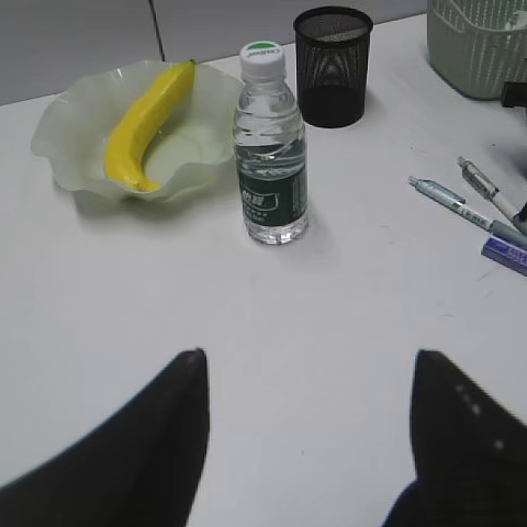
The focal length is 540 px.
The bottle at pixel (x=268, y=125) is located 304 millimetres from the end effector's fingertips.
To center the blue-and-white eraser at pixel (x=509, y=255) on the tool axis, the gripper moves 173 millimetres to the right and 96 millimetres down.
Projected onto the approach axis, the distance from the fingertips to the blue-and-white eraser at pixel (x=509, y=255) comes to 322 millimetres.
